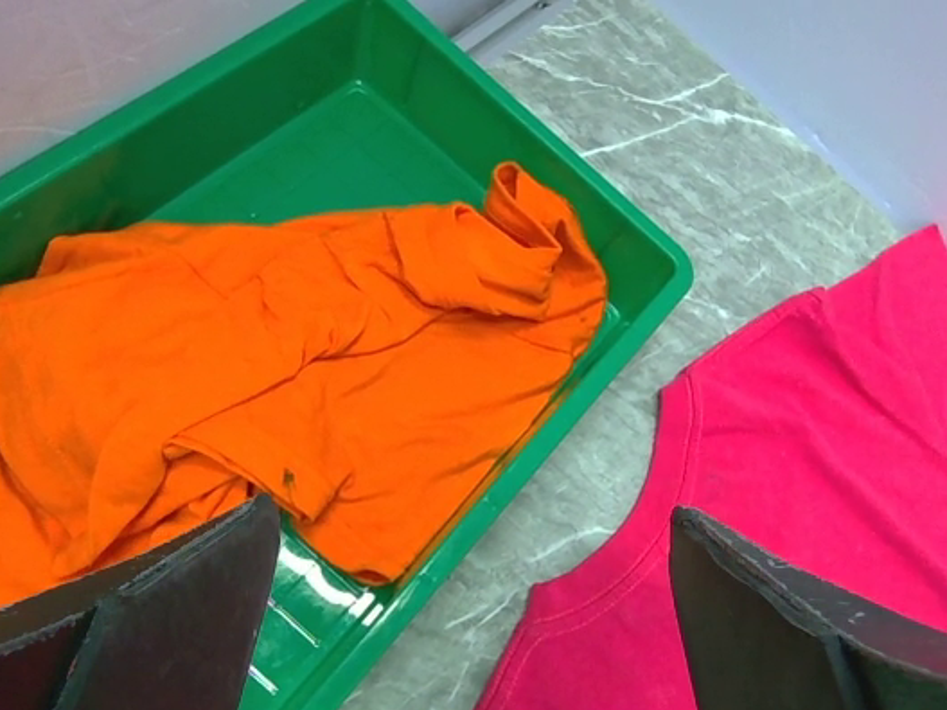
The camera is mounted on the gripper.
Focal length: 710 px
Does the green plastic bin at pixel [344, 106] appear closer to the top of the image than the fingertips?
yep

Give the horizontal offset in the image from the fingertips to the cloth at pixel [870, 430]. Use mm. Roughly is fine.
right 246

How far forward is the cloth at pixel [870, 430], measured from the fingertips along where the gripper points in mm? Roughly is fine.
216

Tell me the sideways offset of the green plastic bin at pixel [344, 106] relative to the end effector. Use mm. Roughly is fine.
left 90

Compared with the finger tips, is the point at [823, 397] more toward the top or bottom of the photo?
top

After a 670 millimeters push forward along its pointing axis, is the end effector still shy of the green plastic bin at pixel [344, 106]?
nope

